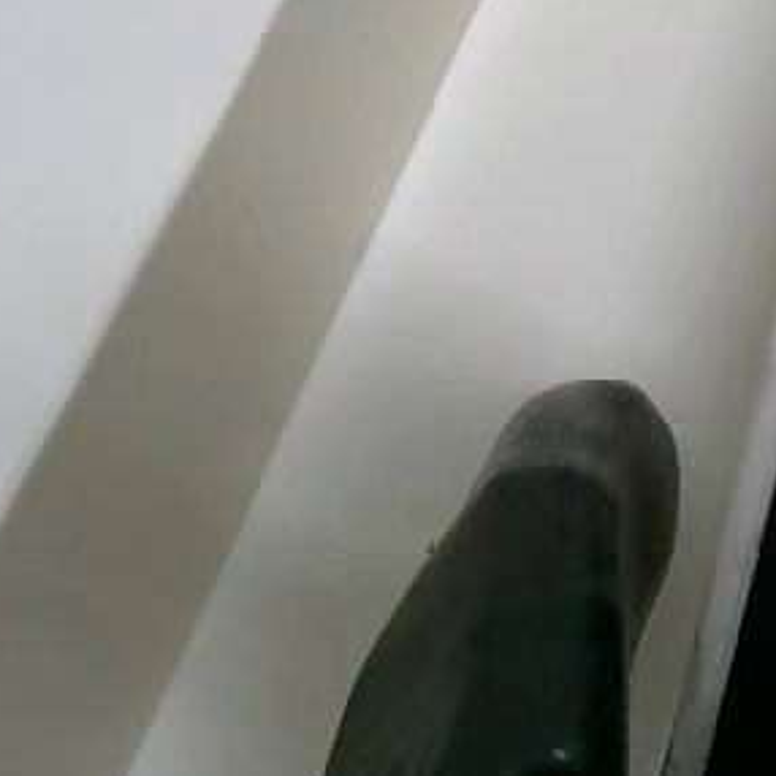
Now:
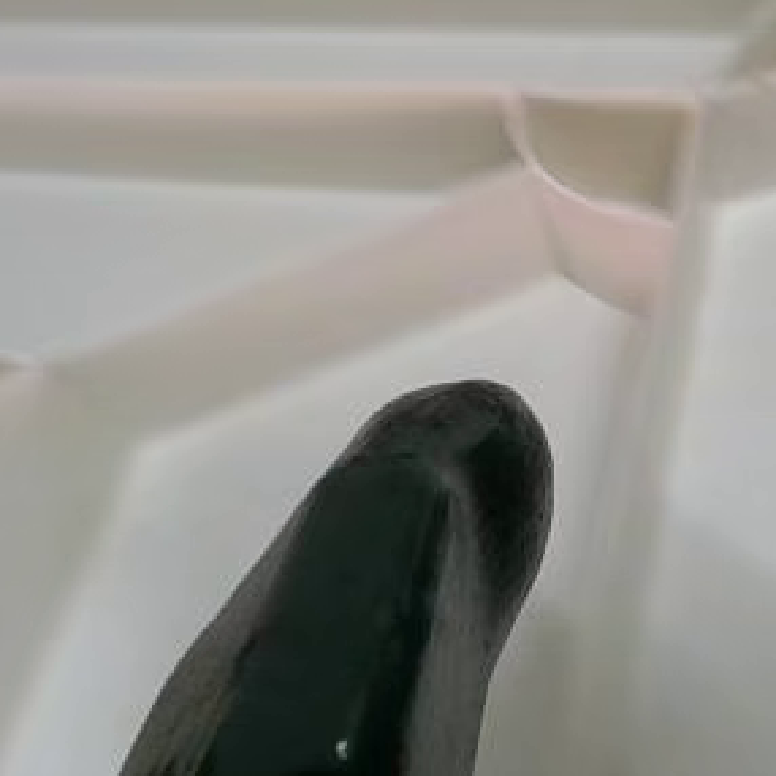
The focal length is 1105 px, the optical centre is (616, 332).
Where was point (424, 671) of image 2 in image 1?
on the gripper
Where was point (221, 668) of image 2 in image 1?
on the gripper
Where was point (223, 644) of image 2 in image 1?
on the gripper
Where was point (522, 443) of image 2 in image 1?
on the gripper
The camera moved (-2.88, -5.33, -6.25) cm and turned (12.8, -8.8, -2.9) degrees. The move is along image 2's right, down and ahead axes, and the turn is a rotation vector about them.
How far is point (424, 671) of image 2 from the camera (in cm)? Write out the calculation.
In image 1: it moves with the camera, so can't triangulate
Depth ≈ 6.2 cm
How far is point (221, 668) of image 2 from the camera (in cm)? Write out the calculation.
In image 1: it moves with the camera, so can't triangulate
Depth ≈ 6.2 cm
